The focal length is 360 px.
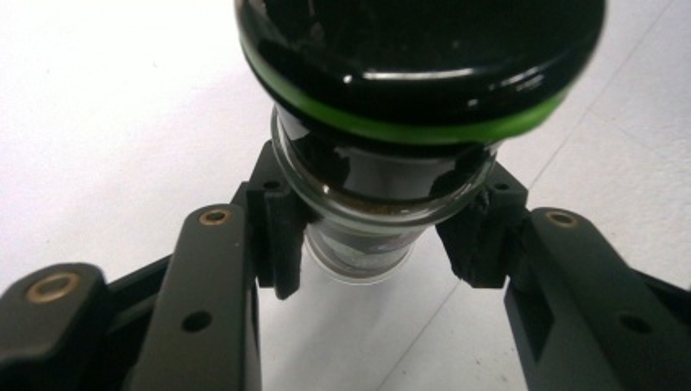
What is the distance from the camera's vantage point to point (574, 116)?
0.642ft

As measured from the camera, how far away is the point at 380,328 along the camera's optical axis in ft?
0.488

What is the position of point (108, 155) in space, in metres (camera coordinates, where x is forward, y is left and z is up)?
(0.171, 0.115, 0.020)

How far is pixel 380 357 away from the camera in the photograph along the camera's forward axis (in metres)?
0.145

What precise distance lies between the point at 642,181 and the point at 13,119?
321 millimetres

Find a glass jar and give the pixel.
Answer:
(370,214)

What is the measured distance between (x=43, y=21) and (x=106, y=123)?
0.266 ft

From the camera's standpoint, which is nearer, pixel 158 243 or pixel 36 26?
pixel 158 243

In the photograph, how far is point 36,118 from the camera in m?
0.176

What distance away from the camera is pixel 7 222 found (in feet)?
0.513

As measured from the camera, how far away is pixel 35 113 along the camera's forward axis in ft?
0.580

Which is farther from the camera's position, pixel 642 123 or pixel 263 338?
pixel 642 123

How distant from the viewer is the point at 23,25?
0.196 m

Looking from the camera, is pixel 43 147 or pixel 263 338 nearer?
pixel 263 338

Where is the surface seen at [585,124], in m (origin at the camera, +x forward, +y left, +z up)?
(0.194, -0.133, 0.039)

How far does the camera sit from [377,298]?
0.503ft

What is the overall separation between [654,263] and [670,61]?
0.445 ft

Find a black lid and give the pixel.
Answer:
[424,49]

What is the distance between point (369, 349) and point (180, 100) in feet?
0.506
